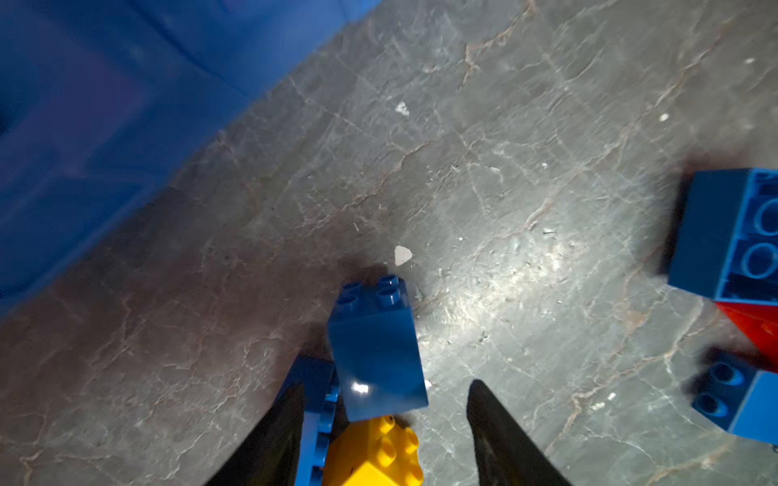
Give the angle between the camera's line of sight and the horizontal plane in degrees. 79
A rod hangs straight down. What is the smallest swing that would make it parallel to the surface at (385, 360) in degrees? 89
